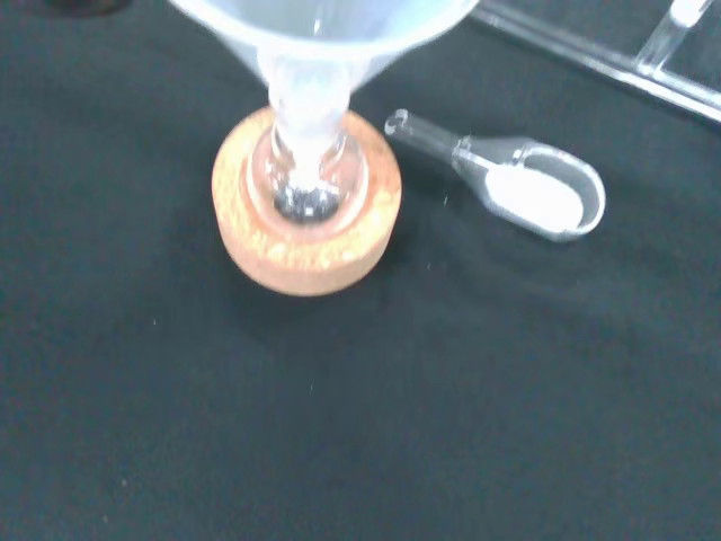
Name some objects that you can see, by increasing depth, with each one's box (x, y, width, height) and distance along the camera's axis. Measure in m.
- round cork ring: [212, 107, 189, 189], 0.274 m
- clear scoop: [385, 109, 221, 133], 0.322 m

